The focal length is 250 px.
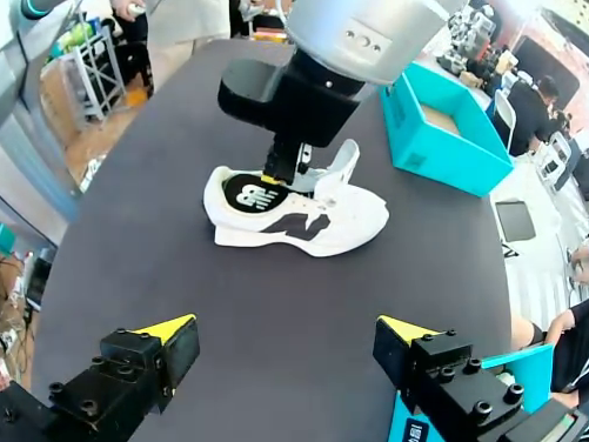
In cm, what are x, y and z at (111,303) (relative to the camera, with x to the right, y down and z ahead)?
(-29.0, 12.9, 29.7)

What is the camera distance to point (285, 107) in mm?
183

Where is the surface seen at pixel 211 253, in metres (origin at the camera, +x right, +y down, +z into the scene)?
(-0.129, 0.050, 0.366)

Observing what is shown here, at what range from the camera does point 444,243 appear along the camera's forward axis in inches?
17.33

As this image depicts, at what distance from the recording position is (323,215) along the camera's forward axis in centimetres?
34.4

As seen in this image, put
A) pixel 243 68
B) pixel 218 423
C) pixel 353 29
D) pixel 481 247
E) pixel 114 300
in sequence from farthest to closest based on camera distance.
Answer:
pixel 481 247
pixel 114 300
pixel 218 423
pixel 243 68
pixel 353 29

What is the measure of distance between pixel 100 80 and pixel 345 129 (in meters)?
2.065

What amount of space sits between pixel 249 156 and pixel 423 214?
37.3 centimetres

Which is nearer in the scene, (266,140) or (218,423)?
(218,423)

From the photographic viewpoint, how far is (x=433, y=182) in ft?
1.699

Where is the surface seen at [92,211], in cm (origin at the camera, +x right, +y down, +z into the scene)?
(-39.2, -2.4, 36.3)

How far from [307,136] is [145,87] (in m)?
2.295

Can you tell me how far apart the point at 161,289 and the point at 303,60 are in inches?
13.71

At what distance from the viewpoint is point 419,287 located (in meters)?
0.387

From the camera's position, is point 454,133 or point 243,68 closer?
point 243,68

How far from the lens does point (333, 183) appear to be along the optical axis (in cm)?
27.8

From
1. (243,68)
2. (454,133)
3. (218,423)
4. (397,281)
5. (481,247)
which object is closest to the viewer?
(243,68)

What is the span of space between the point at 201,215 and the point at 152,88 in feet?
6.767

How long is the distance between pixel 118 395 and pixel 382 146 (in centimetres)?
60.9

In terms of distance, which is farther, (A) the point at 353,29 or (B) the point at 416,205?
(B) the point at 416,205

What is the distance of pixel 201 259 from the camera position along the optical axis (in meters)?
0.359

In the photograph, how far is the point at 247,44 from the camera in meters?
0.755

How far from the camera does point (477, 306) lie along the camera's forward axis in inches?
15.07
